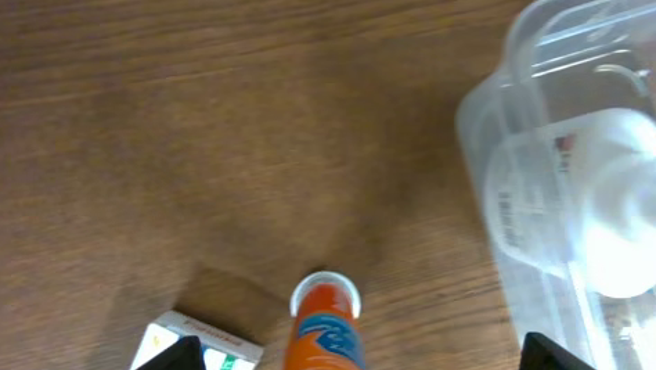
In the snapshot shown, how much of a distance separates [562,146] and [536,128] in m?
0.018

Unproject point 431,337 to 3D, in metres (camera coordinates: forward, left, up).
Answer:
(0.233, -0.055, -0.081)

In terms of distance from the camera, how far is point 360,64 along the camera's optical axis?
0.234m

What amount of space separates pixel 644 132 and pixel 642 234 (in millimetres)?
35

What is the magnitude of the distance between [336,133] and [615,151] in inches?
5.28

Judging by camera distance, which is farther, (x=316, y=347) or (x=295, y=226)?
(x=295, y=226)

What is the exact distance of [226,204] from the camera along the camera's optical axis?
9.22 inches

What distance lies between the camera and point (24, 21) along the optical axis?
23.6 cm

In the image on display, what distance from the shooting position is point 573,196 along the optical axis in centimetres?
13.4

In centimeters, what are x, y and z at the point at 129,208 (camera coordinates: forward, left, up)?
(23.5, 9.9, -1.2)

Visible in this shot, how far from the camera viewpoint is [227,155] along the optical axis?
234 millimetres

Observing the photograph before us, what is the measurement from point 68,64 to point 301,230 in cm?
14.2

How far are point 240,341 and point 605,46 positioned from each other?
0.247 m

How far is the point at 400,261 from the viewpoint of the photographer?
0.766 ft

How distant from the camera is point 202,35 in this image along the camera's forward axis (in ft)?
0.771

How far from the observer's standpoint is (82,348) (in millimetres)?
234

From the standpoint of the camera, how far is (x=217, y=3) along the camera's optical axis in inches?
9.26

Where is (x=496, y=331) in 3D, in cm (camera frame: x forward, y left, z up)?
(23.3, -9.1, -7.9)

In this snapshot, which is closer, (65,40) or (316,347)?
(316,347)
